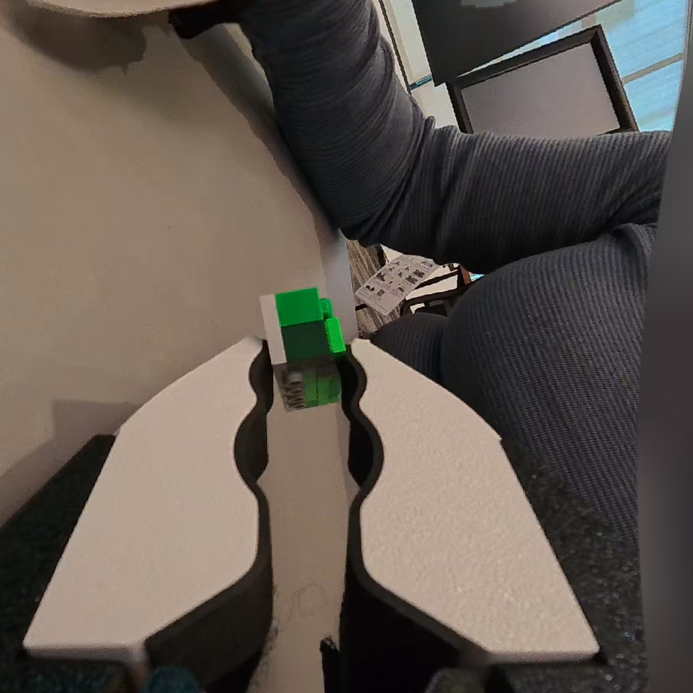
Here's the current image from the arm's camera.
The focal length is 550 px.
From where the picture was taken, the spot at pixel <327, 638> is about 0.201 m away.
A straight line from the spot at pixel <327, 638> to the spot at pixel <496, 80> would be 1.253 m long.
Measured from the camera, the farther of the spot at pixel <564, 248> and the spot at pixel <496, 80> is the spot at pixel <496, 80>.
The distance between the lens and the spot at pixel <272, 21> is 0.298 m.
The distance from the camera to the spot at pixel <12, 670> is 0.056 m.
Taking depth into account, the spot at pixel <564, 248> and the spot at pixel <272, 21> are 0.270 m apart.
From the spot at pixel <366, 160> to the spot at pixel <306, 434> it is 0.229 m.
The camera is separated from the spot at pixel <306, 434> by 0.250 m.
